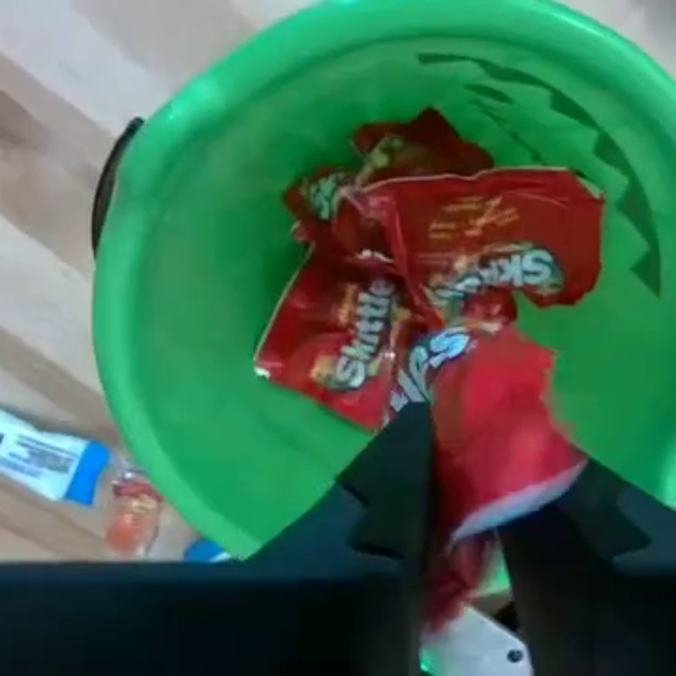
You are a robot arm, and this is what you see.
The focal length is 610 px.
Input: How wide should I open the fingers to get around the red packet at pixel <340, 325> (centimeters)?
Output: Approximately 5.0 centimeters
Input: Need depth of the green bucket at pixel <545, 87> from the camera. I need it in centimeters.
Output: Approximately 16.3 centimeters
